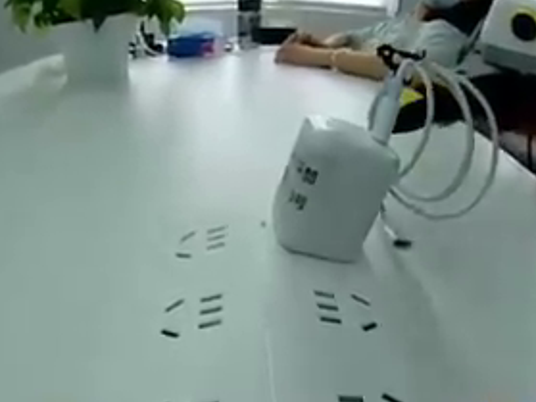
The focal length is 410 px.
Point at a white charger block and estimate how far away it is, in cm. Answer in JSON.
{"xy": [341, 174], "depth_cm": 14.9}
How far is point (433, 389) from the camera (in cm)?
14.4
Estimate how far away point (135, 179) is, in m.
0.301
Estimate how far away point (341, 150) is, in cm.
14.5
